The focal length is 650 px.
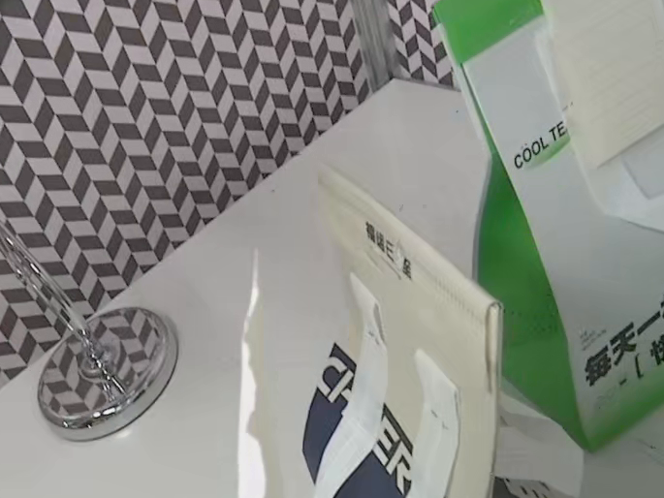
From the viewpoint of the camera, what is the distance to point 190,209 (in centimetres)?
78.1

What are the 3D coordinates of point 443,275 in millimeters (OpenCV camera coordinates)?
(31, 8, 203)

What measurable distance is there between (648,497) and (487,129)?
227mm

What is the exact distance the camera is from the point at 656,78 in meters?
0.385

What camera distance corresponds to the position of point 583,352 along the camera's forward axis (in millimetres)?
409

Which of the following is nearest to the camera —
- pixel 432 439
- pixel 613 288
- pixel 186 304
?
pixel 432 439

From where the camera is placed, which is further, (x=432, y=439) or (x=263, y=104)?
(x=263, y=104)

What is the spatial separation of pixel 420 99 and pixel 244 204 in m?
0.244

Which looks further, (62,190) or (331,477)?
(62,190)

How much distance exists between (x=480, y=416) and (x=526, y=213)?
0.618ft

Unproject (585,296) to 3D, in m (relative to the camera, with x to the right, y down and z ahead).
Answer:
(0.137, 0.027, 0.400)

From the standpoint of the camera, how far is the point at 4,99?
0.601m

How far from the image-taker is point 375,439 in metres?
0.286

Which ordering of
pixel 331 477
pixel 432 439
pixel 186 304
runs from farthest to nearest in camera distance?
pixel 186 304
pixel 331 477
pixel 432 439

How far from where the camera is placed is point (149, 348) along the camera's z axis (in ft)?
1.916

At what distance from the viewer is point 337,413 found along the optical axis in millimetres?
309

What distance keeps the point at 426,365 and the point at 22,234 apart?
0.557 meters

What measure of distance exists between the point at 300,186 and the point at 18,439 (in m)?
0.398

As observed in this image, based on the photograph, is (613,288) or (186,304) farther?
(186,304)

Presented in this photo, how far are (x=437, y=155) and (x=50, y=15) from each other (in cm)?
41.6

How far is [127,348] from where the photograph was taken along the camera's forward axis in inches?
23.20

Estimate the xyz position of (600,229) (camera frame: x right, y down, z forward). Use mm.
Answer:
(140, -8, 392)

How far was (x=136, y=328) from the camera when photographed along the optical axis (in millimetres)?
608
